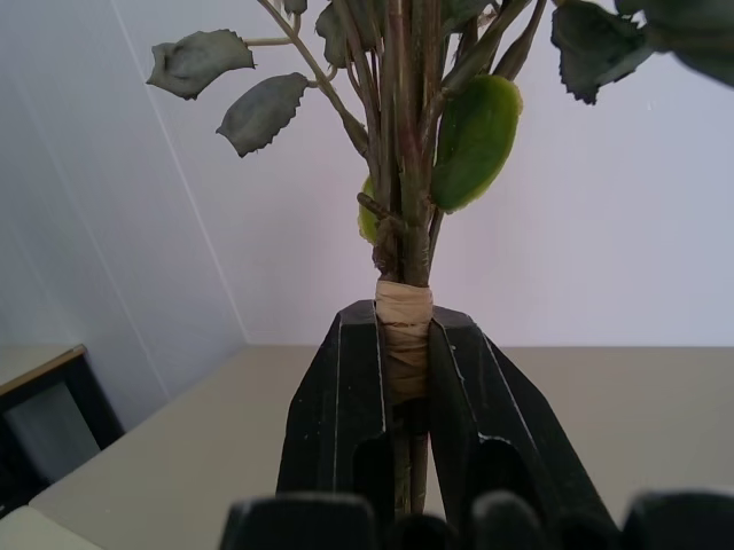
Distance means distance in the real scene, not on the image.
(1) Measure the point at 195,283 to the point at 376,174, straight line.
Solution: 35.8 in
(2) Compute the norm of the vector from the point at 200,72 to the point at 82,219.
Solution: 42.6 in
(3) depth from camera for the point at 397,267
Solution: 3.6 in
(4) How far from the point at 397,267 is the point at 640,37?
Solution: 2.4 in
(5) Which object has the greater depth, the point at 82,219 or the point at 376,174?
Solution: the point at 82,219
